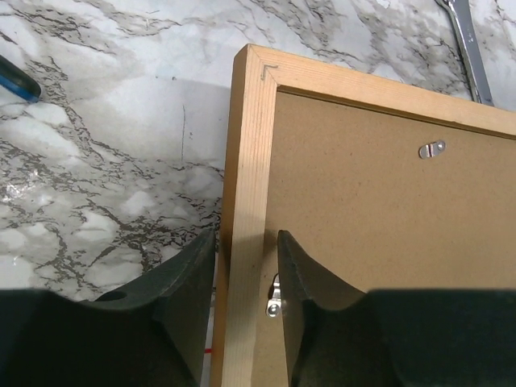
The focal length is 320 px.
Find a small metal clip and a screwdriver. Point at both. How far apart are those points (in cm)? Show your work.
Small metal clip: at (271, 306), depth ~ 15.6 cm
Screwdriver: at (14, 80), depth ~ 13.7 cm
Gap across the image ~ 15.5 cm
Depth gap = 15.6 - 13.7 = 1.9 cm
Total distance = sqrt(gap across the image**2 + depth gap**2) = sqrt(15.5**2 + 1.9**2) = 15.6 cm
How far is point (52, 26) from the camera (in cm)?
15.7
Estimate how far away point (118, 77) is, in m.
0.17
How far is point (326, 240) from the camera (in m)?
0.17
